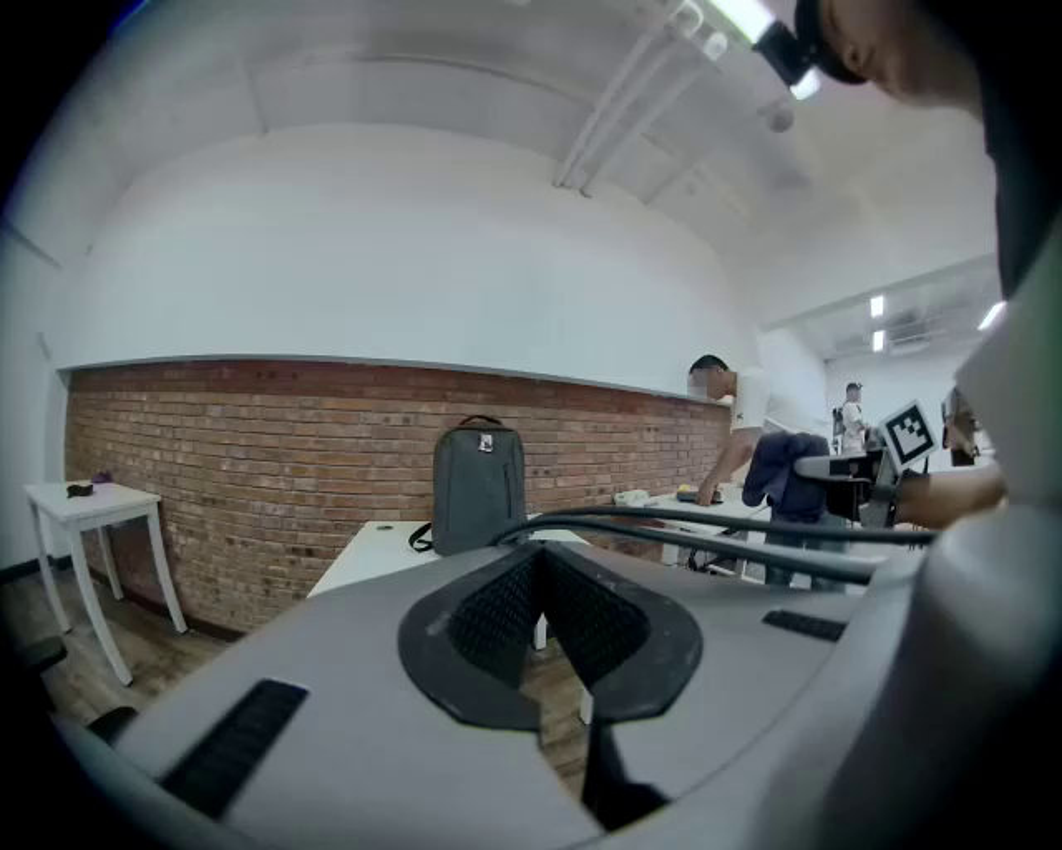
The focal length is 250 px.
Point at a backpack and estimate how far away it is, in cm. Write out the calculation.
Position in the image: (478, 480)
Edges: (433, 485), (523, 485)
Span in the image = 523 - 433 = 90 px
True span ≈ 27.2 cm
Distance = focal length * true span / span in the image = 250 * 27.2 / 90 = 75.6 cm
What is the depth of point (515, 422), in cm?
118.2
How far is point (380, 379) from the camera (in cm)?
98.0
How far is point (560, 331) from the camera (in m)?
1.12
